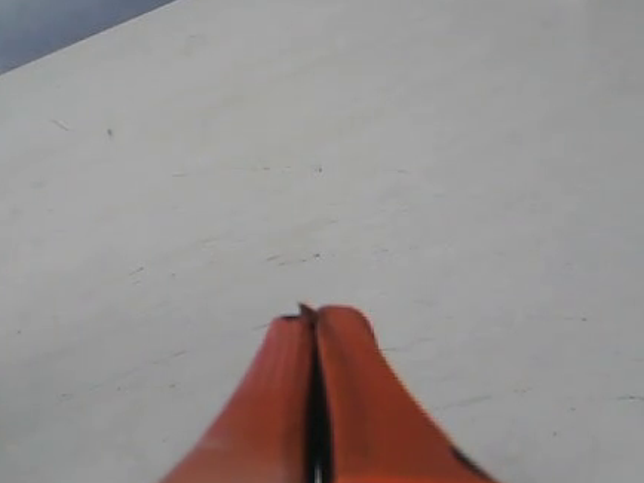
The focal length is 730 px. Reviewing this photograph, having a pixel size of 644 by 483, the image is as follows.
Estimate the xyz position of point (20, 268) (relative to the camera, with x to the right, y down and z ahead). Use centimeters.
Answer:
(-17.8, 1.5, 43.6)

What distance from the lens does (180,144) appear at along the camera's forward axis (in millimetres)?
475

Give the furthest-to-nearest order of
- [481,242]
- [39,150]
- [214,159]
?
[39,150] → [214,159] → [481,242]

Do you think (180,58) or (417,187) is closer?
(417,187)

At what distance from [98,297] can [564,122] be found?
261mm

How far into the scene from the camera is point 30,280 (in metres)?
0.42

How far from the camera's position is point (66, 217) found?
18.05 inches

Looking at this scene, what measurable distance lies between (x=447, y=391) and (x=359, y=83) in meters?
0.23

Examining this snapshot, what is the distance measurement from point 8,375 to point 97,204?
12.2 cm

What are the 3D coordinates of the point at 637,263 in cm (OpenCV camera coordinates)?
(12.9, 0.9, 30.5)

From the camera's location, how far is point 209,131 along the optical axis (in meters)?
0.48

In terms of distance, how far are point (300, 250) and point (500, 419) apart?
135mm

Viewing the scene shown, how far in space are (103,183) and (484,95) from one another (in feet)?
0.81

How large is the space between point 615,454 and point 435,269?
10.8 cm

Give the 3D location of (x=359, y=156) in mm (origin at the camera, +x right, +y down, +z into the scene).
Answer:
(21, -48, 409)

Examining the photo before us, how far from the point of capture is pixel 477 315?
0.31 metres

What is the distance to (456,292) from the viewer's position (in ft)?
1.06

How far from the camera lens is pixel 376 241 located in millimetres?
359

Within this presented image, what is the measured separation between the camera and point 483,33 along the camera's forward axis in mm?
455

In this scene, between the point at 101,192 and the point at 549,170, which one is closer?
the point at 549,170

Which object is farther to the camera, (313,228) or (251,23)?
(251,23)

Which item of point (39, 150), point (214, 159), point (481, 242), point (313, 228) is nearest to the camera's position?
point (481, 242)

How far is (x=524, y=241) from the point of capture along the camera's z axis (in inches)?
13.04
